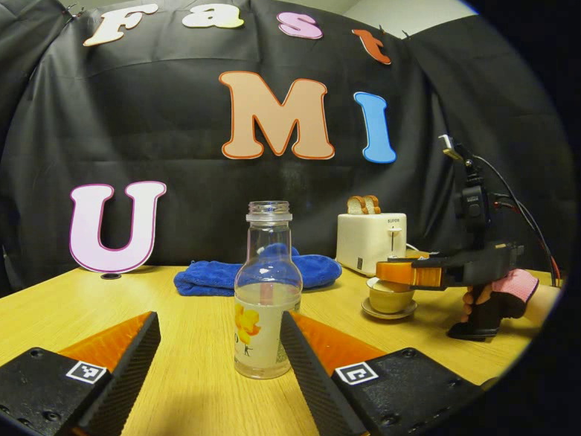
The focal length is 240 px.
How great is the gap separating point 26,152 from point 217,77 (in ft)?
2.288

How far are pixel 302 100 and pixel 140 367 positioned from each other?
77.9 centimetres

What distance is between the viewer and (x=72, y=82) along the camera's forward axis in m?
0.407

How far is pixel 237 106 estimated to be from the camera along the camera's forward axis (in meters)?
0.603

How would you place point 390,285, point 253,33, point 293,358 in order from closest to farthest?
point 293,358, point 390,285, point 253,33

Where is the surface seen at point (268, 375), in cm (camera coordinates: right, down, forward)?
(-0.7, 16.6, 17.8)

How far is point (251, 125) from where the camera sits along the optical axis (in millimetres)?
619

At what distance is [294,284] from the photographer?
18.5 centimetres

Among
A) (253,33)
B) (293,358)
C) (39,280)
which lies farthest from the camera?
(253,33)

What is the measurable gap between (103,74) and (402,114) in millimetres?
1115

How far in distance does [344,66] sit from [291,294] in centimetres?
92.3

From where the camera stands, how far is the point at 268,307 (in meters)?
0.172

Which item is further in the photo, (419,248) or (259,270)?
(419,248)

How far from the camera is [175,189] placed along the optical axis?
580 millimetres

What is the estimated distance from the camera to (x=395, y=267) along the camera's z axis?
0.299 meters

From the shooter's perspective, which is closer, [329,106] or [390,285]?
[390,285]

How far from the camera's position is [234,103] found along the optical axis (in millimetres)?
600

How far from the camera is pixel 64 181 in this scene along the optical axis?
1.461 feet

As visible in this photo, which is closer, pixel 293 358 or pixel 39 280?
pixel 293 358

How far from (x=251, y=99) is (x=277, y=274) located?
625 mm

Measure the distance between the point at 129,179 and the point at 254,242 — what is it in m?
0.548

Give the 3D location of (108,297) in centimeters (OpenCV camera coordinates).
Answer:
(-31.4, 17.1, 31.5)

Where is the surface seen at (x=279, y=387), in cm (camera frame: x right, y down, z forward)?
(0.5, 17.3, 16.6)
